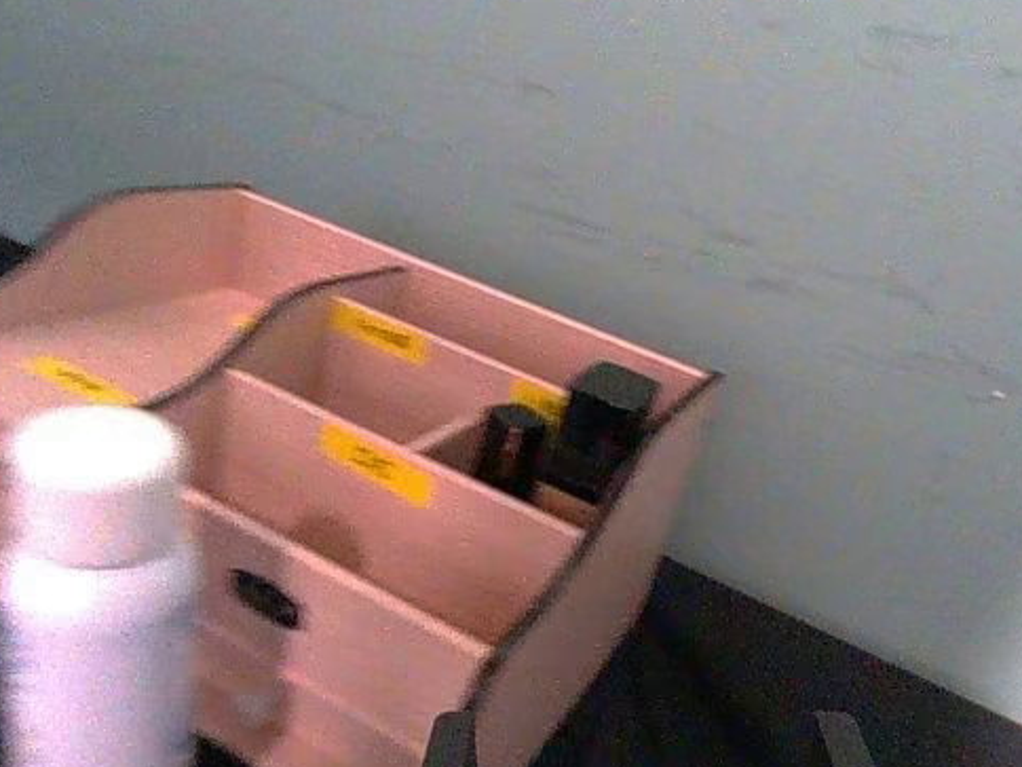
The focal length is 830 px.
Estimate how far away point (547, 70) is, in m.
0.433
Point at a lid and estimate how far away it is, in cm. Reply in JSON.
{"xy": [96, 470], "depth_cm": 18.2}
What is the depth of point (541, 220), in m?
0.463
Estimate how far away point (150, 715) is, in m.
0.216
